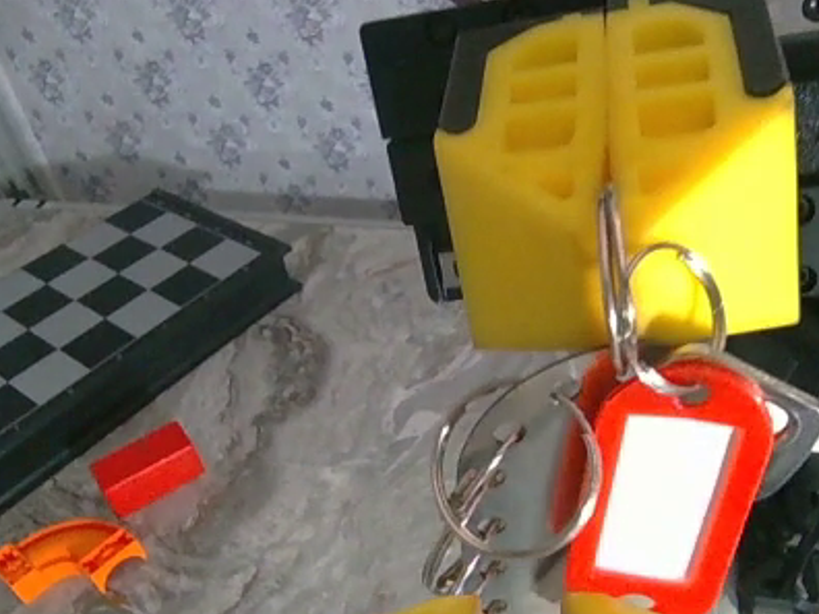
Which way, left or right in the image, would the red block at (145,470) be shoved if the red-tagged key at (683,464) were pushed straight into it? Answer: left
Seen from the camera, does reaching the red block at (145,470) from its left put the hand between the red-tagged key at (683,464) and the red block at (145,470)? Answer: no
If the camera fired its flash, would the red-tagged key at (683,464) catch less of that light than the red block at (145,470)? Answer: no
